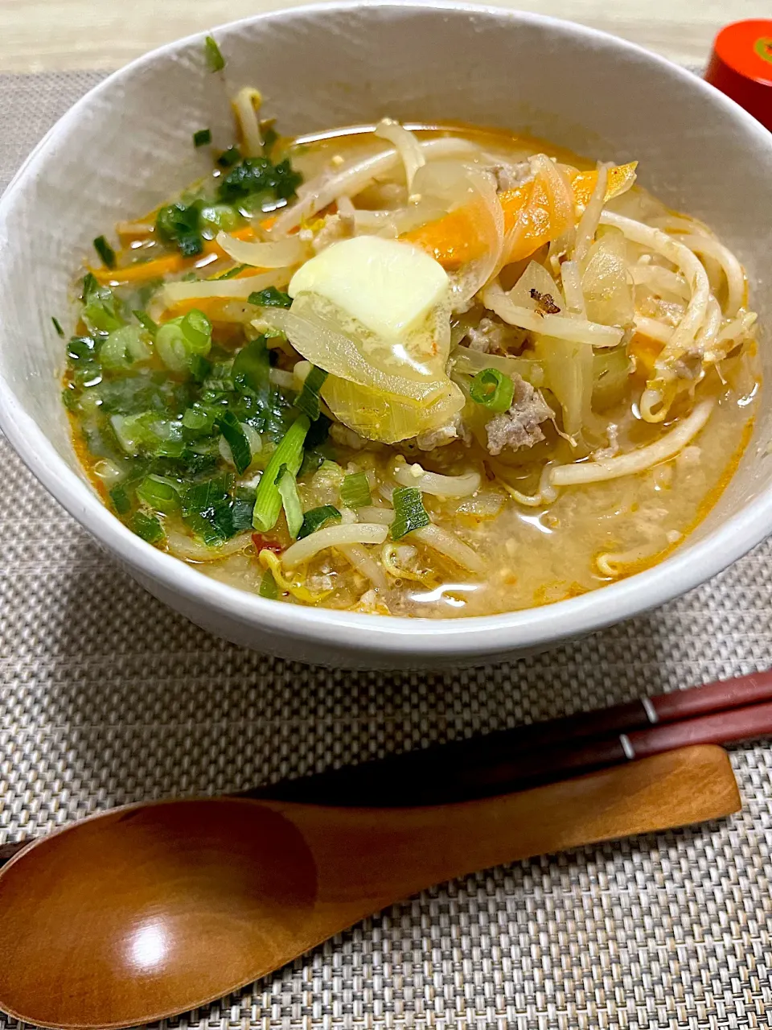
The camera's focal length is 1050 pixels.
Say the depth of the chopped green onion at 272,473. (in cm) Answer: 21.2 cm, roughly.
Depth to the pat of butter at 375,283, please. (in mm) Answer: 213 mm.
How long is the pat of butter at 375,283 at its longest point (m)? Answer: Maybe 0.031 m.
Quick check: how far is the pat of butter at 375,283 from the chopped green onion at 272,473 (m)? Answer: Straight line: 0.044 m.
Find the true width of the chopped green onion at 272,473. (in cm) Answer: Close to 0.6 cm.
